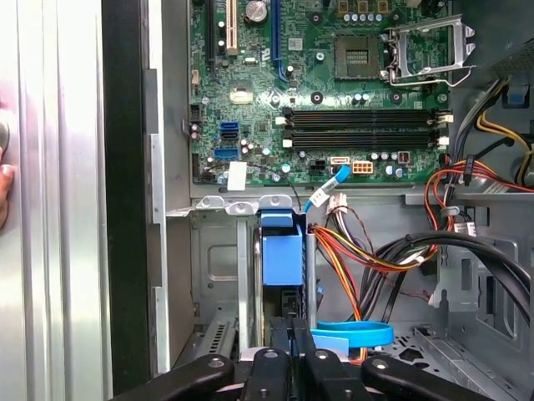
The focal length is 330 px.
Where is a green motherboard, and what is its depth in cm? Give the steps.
Location: (288, 71)
Opposite edges: (190, 92), (448, 92)
Apparent size = 448 - 190 = 258 px
Actual size ~ 24.7 cm
Depth = focal length * actual size / apparent size = 330 * 24.7 / 258 = 31.6 cm
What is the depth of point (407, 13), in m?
0.310
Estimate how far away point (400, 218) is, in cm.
32.9
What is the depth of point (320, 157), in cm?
31.6
